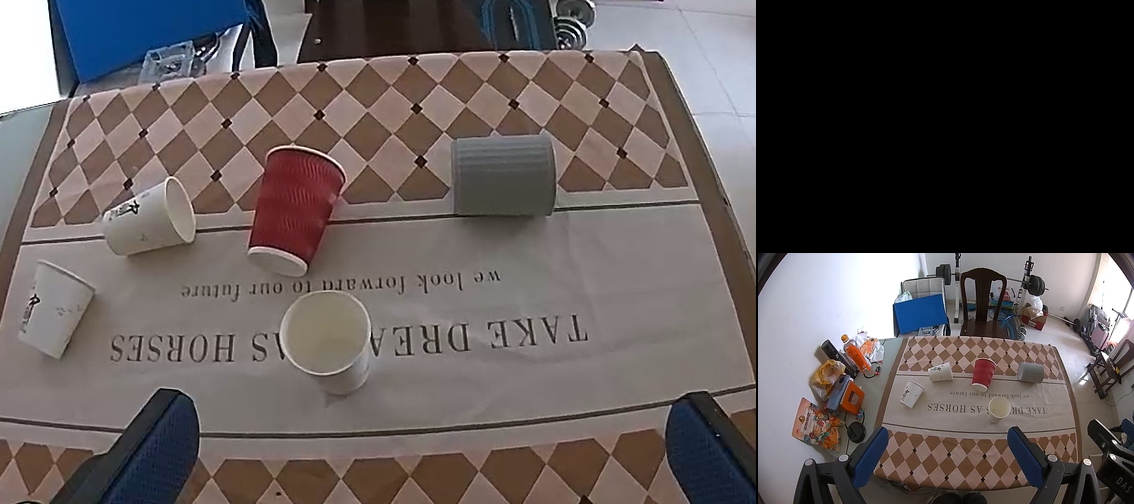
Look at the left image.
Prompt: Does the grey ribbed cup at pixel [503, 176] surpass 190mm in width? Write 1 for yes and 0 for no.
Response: 0

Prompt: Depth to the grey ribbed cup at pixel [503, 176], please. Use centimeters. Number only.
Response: 56

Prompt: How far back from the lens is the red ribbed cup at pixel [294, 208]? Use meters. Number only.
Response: 0.55

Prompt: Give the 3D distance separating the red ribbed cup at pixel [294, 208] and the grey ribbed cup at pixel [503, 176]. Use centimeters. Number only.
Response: 21

